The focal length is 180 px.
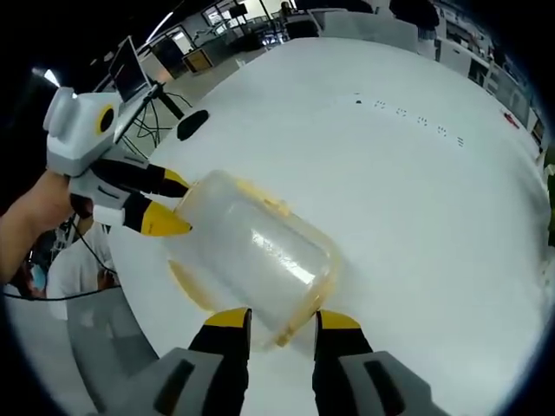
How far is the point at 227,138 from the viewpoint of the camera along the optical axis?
0.323 metres

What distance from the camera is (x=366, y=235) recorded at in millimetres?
187

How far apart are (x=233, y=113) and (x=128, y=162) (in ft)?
0.949

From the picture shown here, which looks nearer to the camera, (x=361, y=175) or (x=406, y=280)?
(x=406, y=280)

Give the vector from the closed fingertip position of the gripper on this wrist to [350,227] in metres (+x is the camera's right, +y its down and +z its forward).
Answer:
(0.071, -0.049, 0.068)

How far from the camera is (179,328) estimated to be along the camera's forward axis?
21.3cm

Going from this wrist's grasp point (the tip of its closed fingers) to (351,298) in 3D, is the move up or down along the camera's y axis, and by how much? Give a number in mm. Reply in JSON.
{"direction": "down", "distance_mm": 25}

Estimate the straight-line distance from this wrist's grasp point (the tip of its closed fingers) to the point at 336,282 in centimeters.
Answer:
7.3

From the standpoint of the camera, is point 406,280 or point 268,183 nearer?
point 406,280

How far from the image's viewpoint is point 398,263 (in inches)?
6.47

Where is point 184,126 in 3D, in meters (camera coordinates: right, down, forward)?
(-0.238, -0.243, 0.371)

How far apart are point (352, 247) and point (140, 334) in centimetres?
41.3

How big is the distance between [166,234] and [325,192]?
183mm

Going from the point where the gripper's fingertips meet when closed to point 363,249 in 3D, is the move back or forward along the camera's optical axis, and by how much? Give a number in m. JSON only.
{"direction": "forward", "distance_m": 0.055}

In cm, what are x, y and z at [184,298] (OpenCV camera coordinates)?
(-14.0, 11.4, 22.8)

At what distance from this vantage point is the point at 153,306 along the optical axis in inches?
9.52

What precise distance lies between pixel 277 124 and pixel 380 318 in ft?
1.078

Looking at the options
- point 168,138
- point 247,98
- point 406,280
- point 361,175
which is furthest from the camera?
point 168,138

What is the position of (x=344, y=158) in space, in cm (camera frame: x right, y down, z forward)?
(9.1, -8.8, 22.9)

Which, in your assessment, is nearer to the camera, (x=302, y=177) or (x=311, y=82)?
(x=302, y=177)

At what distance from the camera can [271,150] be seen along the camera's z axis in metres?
0.272

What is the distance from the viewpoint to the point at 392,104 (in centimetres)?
24.1

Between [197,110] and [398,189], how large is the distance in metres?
0.553

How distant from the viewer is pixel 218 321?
3.39 inches

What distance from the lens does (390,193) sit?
0.634 ft

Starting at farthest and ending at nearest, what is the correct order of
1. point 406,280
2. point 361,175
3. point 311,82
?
1. point 311,82
2. point 361,175
3. point 406,280

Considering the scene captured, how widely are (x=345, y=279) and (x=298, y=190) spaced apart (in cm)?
12.4
